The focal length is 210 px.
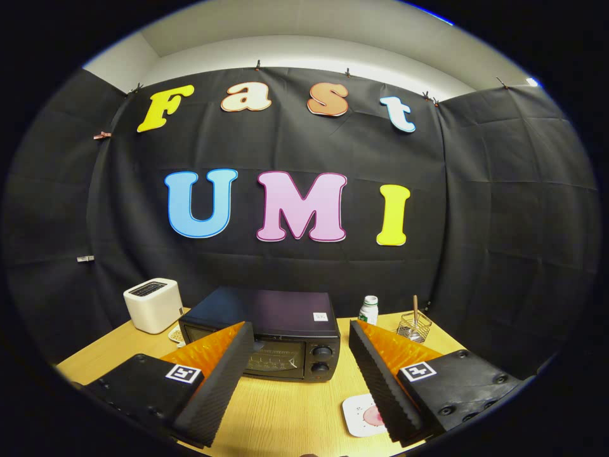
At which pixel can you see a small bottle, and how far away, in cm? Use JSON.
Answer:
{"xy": [368, 310], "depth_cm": 50.5}

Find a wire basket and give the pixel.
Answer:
[410,328]

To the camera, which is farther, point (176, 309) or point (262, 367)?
point (176, 309)

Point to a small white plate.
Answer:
(361, 416)

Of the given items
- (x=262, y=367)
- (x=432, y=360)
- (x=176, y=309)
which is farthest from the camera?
(x=176, y=309)

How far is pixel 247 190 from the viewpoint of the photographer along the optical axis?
0.810 meters

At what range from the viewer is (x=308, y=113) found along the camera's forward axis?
84.3 centimetres

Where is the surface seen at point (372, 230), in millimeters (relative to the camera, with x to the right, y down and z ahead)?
(299, 6, 887)

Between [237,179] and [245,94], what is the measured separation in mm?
534

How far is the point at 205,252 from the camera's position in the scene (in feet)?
2.588

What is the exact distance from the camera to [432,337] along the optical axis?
507mm

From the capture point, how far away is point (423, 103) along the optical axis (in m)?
0.945

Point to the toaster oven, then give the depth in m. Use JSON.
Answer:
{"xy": [267, 339], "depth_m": 0.328}

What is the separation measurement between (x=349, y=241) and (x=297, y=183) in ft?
1.156

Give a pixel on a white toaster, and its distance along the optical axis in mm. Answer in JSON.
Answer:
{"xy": [153, 304], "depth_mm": 467}

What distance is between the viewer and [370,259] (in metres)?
0.888

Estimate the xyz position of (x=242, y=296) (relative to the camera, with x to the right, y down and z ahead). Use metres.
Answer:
(-0.162, 0.201, 0.494)

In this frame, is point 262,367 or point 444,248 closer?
point 262,367

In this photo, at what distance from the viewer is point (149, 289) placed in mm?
526

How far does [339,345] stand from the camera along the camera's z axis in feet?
1.083

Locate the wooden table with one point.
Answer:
(285, 413)

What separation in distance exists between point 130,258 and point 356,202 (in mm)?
1094

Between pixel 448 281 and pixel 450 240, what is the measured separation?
9.98 inches
